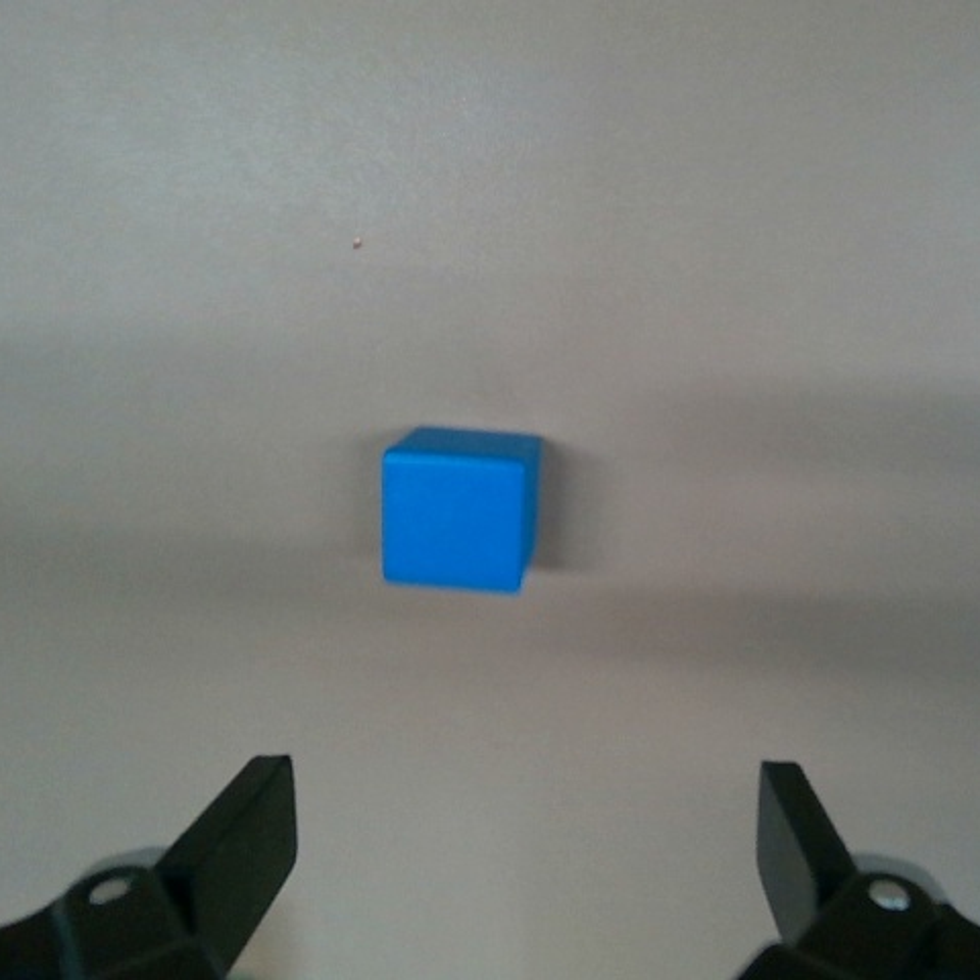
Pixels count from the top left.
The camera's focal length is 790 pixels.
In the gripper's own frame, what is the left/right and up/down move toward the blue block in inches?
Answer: left by 1.3 in, up by 1.9 in
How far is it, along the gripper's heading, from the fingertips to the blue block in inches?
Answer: 4.6 in
